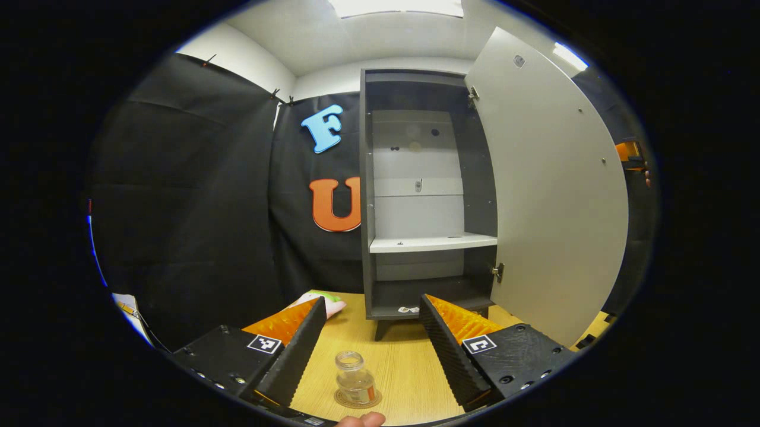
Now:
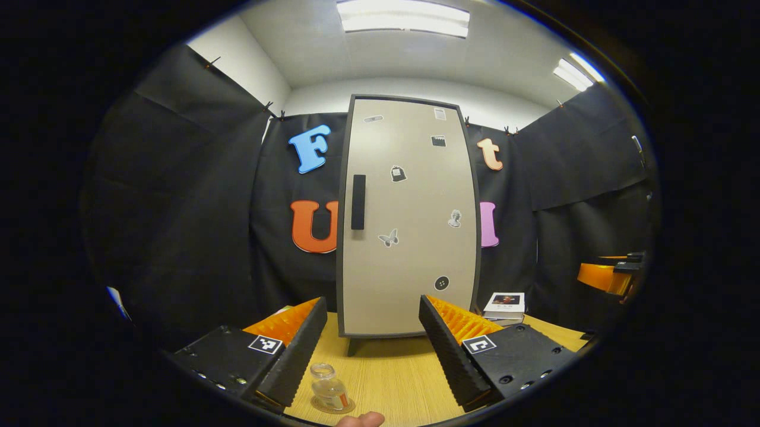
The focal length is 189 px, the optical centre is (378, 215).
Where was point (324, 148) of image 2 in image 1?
[338, 127]
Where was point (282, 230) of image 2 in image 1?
[303, 211]
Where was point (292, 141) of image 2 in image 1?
[304, 123]
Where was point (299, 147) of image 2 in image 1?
[312, 129]
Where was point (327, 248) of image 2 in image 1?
[350, 225]
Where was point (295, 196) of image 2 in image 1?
[313, 176]
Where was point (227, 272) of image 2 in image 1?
[249, 259]
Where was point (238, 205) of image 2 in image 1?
[255, 191]
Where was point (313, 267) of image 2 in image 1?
[337, 247]
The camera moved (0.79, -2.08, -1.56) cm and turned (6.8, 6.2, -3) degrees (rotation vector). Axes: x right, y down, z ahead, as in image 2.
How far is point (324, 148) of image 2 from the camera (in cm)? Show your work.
Same point in image 1: (338, 127)
Lens distortion: too large to triangulate
Estimated depth: about 95.9 cm
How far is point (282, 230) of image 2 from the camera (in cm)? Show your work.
Same point in image 1: (303, 211)
Lens distortion: too large to triangulate
Estimated depth: about 88.4 cm
